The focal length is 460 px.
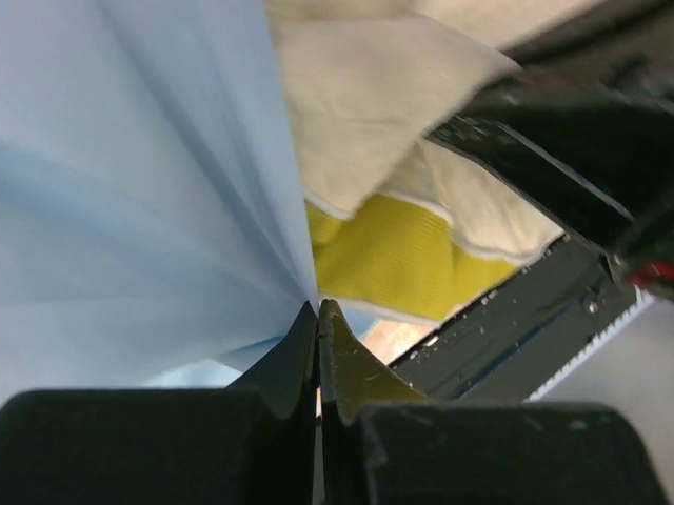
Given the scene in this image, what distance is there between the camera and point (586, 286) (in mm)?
424

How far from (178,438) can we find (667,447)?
2.238 ft

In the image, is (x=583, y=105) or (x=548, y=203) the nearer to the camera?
(x=583, y=105)

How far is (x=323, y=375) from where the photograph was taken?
8.8cm

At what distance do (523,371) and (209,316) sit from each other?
0.969 feet

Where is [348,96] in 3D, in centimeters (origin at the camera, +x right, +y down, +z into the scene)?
(0.4, -5.4, 15.6)

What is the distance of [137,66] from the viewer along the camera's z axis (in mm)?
188

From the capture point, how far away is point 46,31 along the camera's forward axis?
183mm

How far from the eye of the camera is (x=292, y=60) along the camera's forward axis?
160 mm

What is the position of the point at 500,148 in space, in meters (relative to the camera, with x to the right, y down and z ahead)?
(0.053, -0.034, 0.150)

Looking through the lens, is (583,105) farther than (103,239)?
No

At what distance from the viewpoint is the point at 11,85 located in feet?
0.61

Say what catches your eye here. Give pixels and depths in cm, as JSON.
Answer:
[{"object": "pillowcase", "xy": [77, 189], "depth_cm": 20.7}]

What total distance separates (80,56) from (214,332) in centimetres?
15.3

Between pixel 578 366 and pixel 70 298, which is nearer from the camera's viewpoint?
pixel 70 298

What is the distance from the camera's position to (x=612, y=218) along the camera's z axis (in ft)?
0.44

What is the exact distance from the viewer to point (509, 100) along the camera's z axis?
0.13m

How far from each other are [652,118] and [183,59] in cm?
15.8
